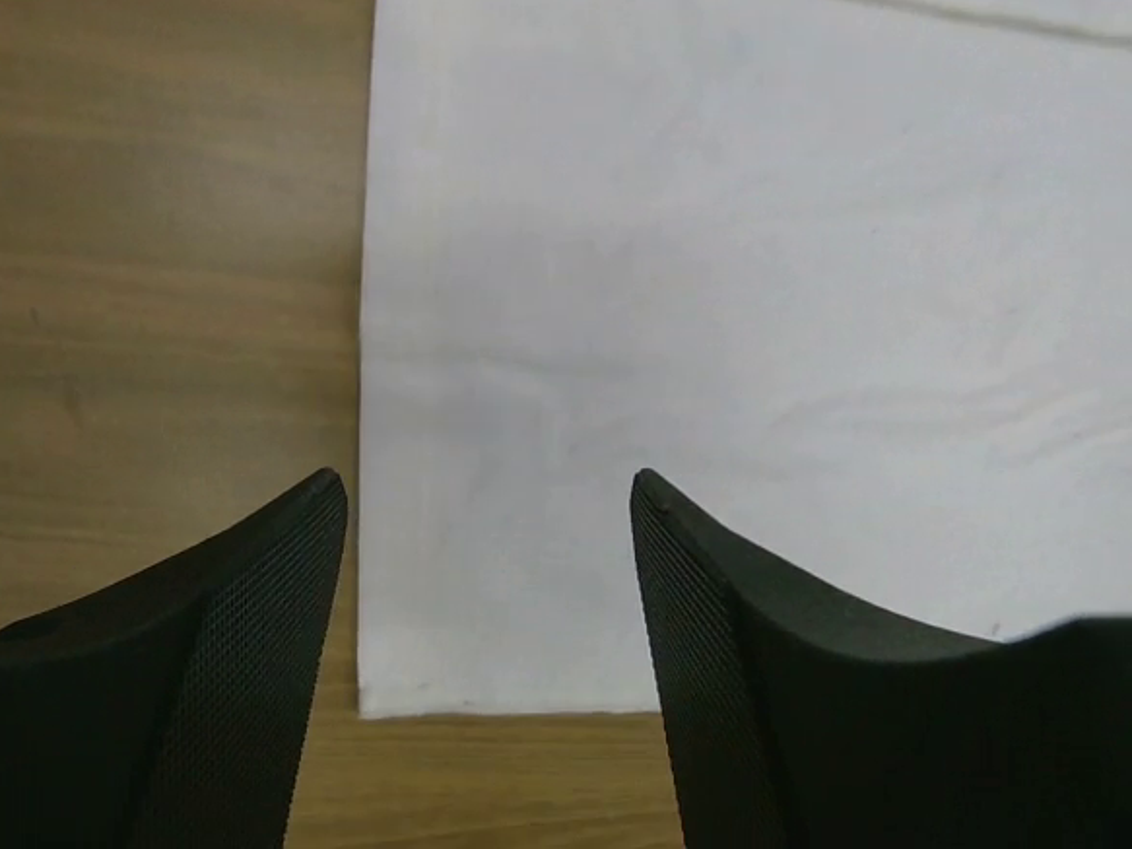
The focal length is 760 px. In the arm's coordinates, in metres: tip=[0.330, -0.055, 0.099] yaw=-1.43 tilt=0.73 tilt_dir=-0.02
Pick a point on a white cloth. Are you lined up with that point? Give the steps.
White cloth: pixel (779, 245)
Going straight down, the gripper lands at: (454, 410)
Offset right in the picture ≈ 0.102 m
Offset up in the picture ≈ 0.050 m
Picture right, in the arm's axes = (cos(yaw), sin(yaw)) = (cos(-1.43), sin(-1.43)) = (0.140, -0.990)
Picture up, in the arm's axes = (-sin(yaw), cos(yaw)) = (0.990, 0.140)
Move = offset right * picture right + offset up * picture up = 0.102 * (0.140, -0.990) + 0.050 * (0.990, 0.140) = (0.064, -0.094) m
Goal = tip + move = (0.330, -0.055) + (0.064, -0.094) = (0.394, -0.149) m
Distance to move = sqrt(0.064^2 + (-0.094)^2) = 0.114 m
Lined up (within 0.02 m)? 0.114 >= 0.02, so no
